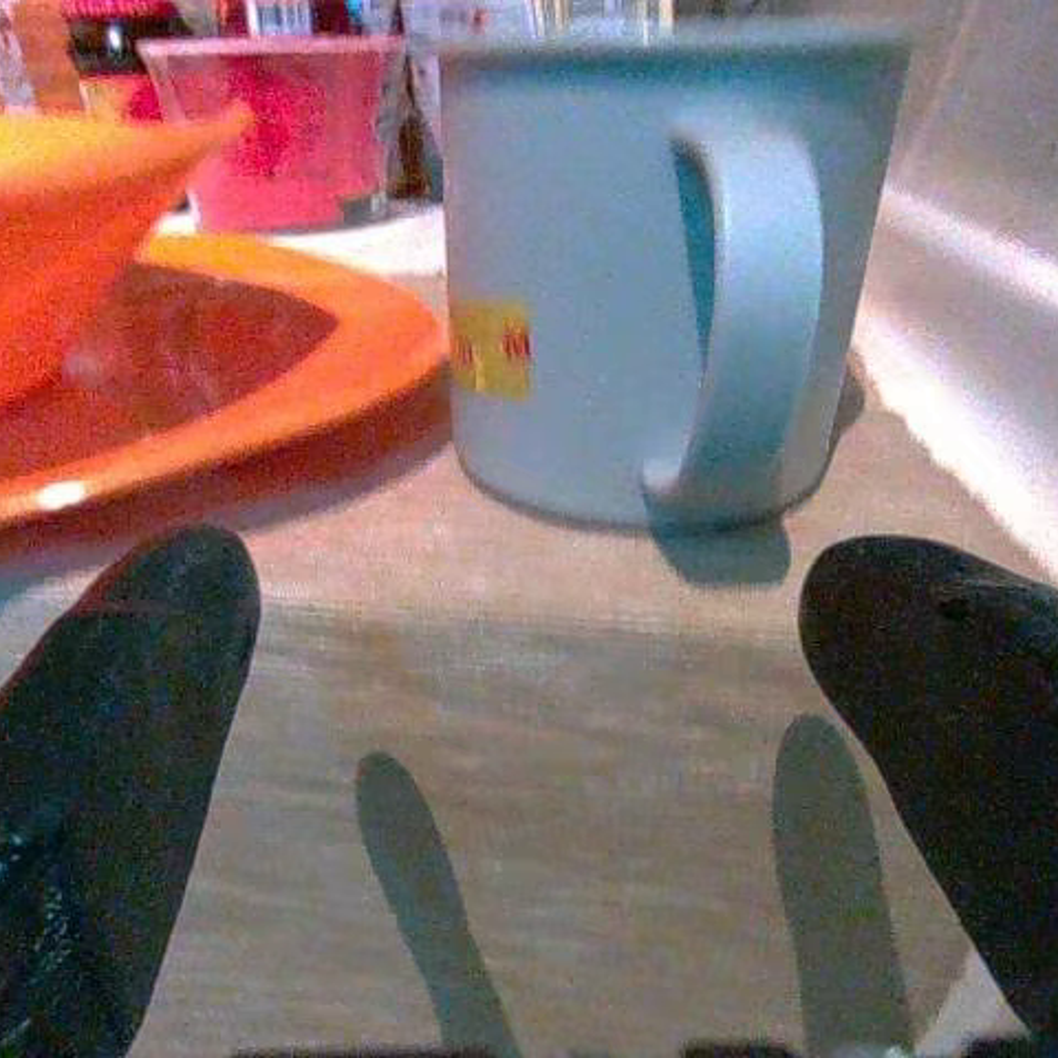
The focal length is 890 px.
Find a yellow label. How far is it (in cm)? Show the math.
Location: (490, 329)
Edge pixels: (490, 300), (490, 393)
Apparent size = 393 − 300 = 93 px
Real size ≈ 1.6 cm
Distance = focal length × real size / apparent size = 890 × 1.6 / 93 = 15.3 cm
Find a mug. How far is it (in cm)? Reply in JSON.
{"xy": [660, 203], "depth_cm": 12.7}
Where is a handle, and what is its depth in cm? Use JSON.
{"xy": [754, 166], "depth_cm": 11.3}
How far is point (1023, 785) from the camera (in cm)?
7.0
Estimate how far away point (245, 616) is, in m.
0.099
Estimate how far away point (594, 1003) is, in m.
0.183
